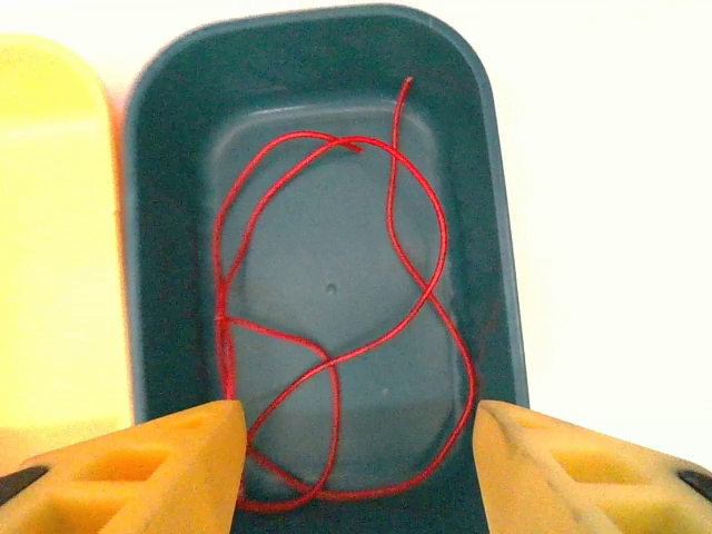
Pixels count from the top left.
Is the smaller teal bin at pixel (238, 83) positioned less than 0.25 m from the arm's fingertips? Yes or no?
yes
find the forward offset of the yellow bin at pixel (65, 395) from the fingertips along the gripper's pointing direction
11.7 cm
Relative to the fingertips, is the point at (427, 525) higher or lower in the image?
lower
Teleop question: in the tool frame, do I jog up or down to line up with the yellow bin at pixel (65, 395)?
down
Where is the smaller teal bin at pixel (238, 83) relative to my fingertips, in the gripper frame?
left 6.3 cm, up 5.6 cm, forward 17.6 cm
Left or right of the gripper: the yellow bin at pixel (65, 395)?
left
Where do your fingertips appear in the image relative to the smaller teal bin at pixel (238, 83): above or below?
below
